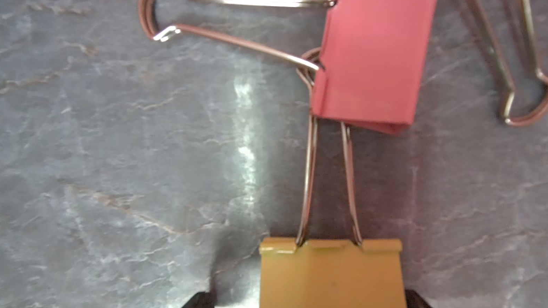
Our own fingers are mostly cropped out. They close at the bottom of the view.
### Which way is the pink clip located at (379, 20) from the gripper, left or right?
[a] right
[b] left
a

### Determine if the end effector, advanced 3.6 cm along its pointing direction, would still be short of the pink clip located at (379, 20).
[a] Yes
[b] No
b

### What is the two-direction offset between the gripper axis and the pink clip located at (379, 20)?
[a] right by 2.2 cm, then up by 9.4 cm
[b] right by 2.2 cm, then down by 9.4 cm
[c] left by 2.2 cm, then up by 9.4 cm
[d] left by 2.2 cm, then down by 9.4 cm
a

